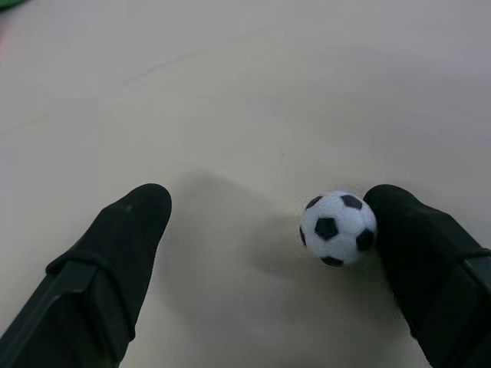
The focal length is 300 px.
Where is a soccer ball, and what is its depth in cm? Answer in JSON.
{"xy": [338, 228], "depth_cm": 8.2}
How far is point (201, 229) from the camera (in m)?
0.109
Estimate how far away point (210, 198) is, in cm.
11.8
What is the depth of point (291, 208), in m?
0.111
